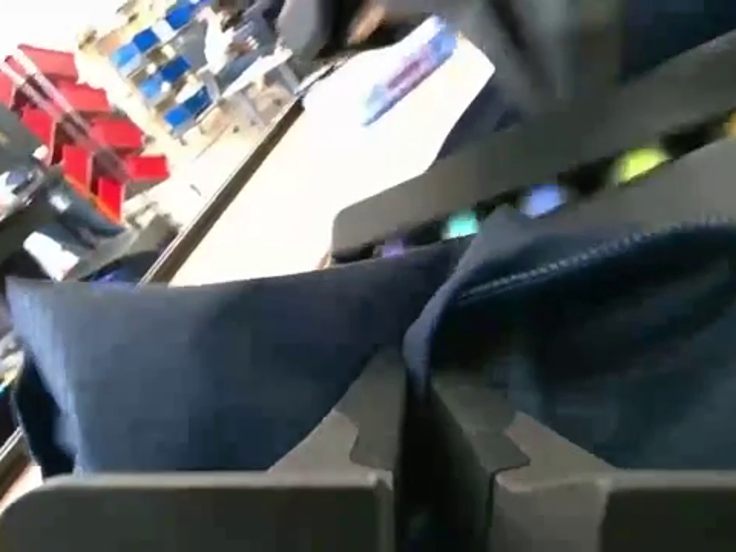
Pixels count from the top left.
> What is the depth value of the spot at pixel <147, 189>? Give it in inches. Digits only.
152.1
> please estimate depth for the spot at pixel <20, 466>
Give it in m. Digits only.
0.400
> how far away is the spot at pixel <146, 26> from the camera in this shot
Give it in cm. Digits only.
389.5
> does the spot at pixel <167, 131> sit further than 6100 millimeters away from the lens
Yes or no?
No
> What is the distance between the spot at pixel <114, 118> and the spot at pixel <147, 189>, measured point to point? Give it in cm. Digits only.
58.2
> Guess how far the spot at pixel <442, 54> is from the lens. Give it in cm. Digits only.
55.8
